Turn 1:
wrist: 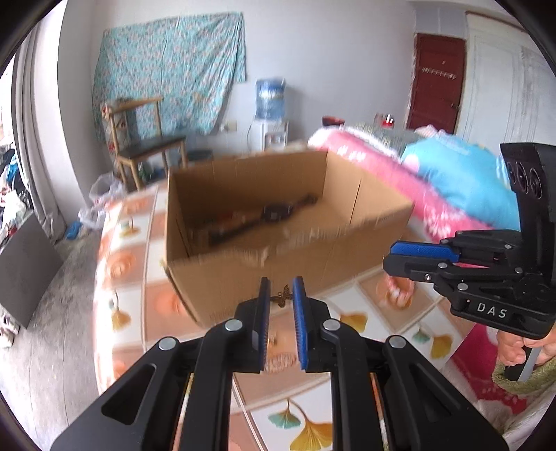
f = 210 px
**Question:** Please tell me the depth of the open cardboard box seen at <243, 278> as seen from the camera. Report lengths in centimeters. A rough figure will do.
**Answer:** About 19 cm.

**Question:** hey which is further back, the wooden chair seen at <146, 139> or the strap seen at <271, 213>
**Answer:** The wooden chair is farther.

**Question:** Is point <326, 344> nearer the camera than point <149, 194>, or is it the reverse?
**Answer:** Point <326, 344> is the nearer one.

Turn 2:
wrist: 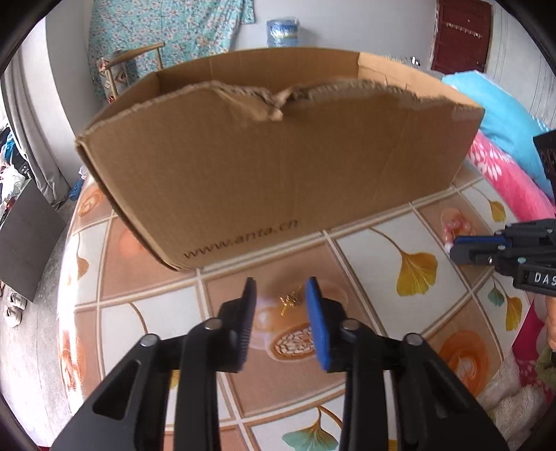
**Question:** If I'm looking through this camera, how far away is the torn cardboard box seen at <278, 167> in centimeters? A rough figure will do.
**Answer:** About 10 cm.

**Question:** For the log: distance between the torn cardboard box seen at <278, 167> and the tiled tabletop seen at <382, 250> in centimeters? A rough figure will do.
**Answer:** Estimated: 10 cm.

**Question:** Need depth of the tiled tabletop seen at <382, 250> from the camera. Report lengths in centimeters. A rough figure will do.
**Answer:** 15 cm from the camera.

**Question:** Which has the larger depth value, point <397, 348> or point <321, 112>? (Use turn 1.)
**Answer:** Point <321, 112> is the farther one.

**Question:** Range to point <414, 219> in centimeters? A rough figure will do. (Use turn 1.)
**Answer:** Roughly 42 cm from the viewpoint.

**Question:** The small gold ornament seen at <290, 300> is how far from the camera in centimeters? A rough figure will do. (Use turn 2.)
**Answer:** 13 cm.

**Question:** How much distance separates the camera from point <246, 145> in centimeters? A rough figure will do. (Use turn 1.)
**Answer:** 190 cm, roughly.

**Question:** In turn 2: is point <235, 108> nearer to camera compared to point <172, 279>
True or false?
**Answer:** True

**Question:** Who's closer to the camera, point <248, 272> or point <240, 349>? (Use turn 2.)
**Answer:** Point <240, 349> is closer to the camera.

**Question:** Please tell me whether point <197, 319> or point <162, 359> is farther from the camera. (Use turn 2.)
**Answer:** I think point <197, 319>.

